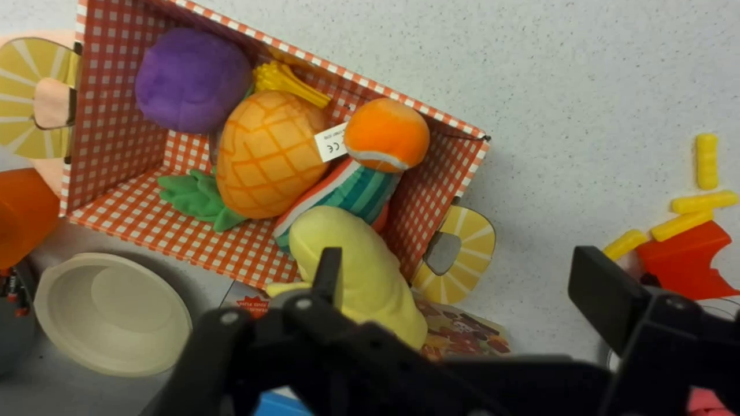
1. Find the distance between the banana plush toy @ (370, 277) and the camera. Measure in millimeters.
About 268 mm.
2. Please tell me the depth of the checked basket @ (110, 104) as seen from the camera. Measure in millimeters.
Somewhere near 309 mm.
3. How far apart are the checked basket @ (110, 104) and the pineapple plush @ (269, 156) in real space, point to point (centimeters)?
Roughly 13.1 cm.
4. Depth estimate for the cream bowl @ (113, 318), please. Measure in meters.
0.473 m, roughly.
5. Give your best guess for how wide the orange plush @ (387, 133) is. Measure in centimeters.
Around 5.0 cm, I'd say.
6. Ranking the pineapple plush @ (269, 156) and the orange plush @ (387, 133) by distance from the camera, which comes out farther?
The more distant is the pineapple plush.
